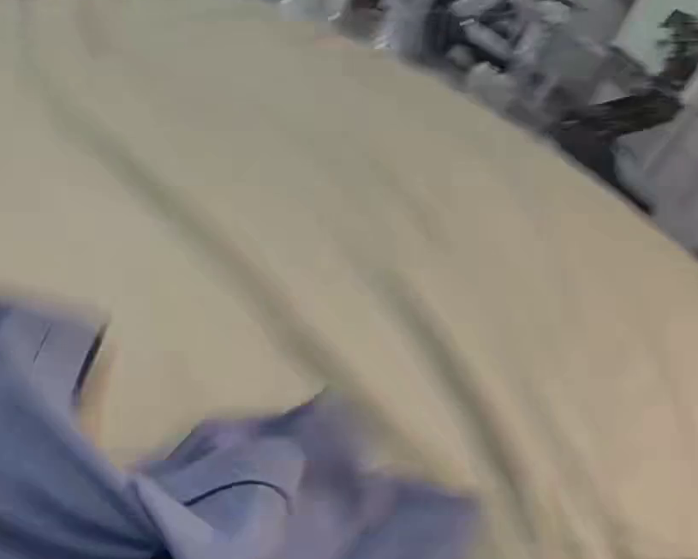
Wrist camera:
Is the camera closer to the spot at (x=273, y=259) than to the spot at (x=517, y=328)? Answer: Yes
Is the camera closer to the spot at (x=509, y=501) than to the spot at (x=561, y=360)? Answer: Yes
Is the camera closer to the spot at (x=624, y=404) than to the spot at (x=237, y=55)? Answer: Yes
